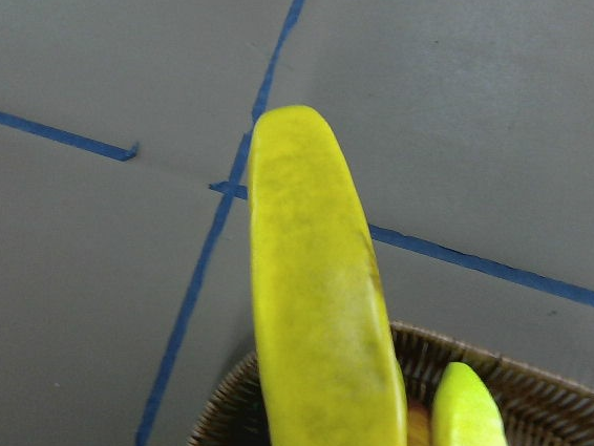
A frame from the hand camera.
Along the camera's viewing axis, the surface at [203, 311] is 36.1 centimetres out.
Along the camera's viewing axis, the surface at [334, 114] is 37.4 centimetres out.
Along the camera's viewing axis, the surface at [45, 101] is 41.3 centimetres out.
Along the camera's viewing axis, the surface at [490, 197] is 34.6 centimetres out.
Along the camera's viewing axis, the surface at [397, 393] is 12.2 centimetres out.
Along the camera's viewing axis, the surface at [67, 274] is 38.2 centimetres out.
